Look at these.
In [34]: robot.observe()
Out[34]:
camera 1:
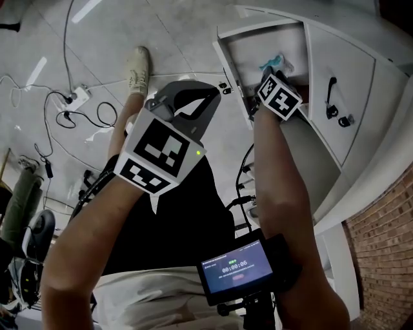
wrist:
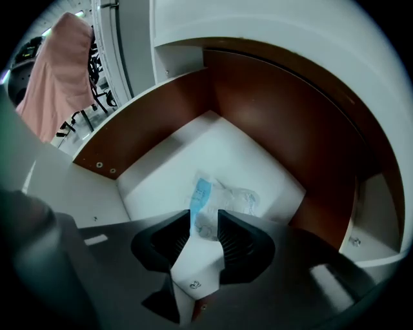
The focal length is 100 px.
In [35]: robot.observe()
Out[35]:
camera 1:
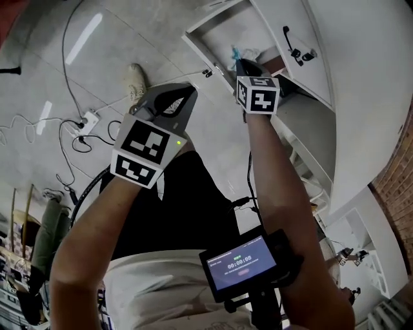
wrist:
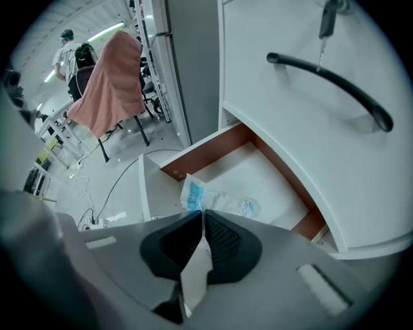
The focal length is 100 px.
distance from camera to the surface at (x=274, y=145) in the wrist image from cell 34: 155 mm
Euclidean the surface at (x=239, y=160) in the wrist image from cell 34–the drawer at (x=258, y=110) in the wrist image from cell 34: 94 mm
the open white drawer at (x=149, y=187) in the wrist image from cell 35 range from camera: 156 mm
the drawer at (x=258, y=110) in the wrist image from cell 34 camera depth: 138 mm
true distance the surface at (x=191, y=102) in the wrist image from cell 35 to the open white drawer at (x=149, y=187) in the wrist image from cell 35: 492 mm
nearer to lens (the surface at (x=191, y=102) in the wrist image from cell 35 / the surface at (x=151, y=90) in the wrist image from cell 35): the surface at (x=191, y=102) in the wrist image from cell 35
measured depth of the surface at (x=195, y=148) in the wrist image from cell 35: 236 mm
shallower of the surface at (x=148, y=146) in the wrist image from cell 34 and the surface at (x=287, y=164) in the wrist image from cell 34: the surface at (x=287, y=164) in the wrist image from cell 34
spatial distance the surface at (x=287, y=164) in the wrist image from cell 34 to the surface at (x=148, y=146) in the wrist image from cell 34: 281 mm
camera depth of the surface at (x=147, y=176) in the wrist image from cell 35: 167 mm
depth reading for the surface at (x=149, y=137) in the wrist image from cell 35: 921 mm
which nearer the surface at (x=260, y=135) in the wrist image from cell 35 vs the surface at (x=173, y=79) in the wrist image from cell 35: the surface at (x=260, y=135) in the wrist image from cell 35
